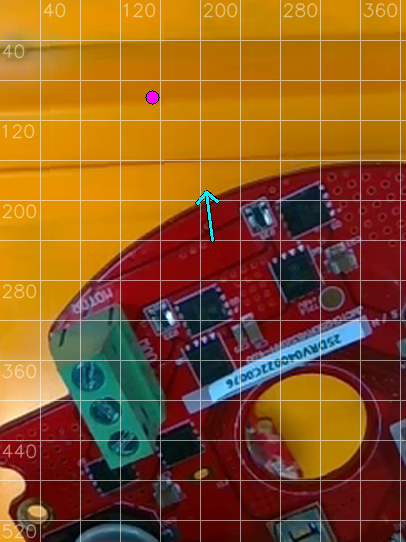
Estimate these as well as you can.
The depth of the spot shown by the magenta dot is 0.175 m.
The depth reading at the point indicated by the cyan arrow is 0.183 m.
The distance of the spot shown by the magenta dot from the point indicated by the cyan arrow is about 0.028 m.
